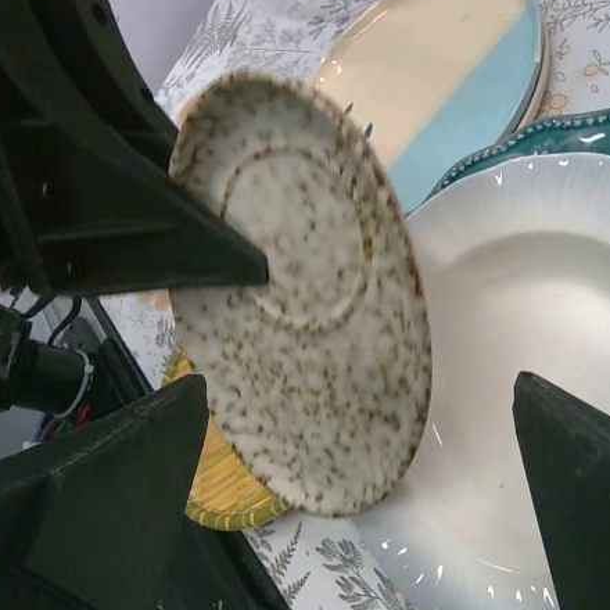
Query: How far is it from the speckled plate at (x=314, y=359) over to the pale plate at (x=591, y=272)?
Result: 11.1 centimeters
Query: wondering how long the speckled plate at (x=314, y=359) is
Result: 16.6 centimeters
Query: For this image, determine the depth of the pale plate at (x=591, y=272).
Result: 20.8 centimeters
